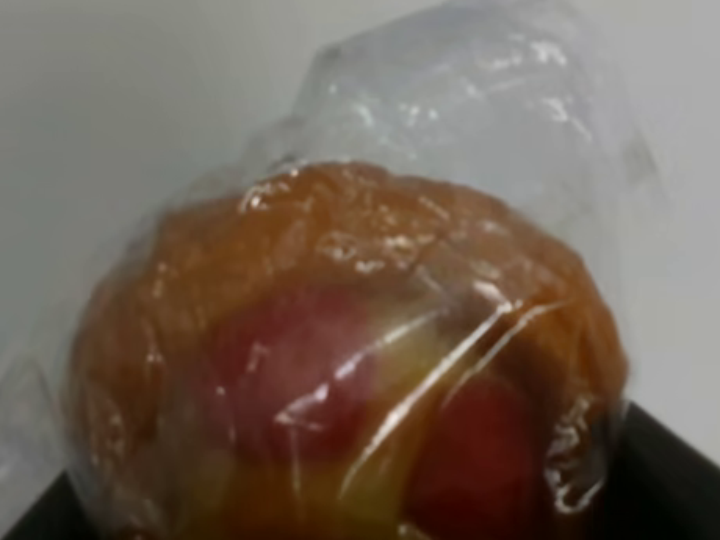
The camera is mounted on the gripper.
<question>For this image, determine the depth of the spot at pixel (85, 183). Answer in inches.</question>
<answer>10.3 in.</answer>
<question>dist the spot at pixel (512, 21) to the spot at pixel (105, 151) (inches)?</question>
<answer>4.9 in.</answer>
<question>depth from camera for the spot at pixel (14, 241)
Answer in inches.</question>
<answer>10.1 in.</answer>
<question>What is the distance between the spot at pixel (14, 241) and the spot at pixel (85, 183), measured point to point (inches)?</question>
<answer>0.9 in.</answer>
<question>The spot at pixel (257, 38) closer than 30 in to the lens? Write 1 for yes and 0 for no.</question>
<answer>1</answer>
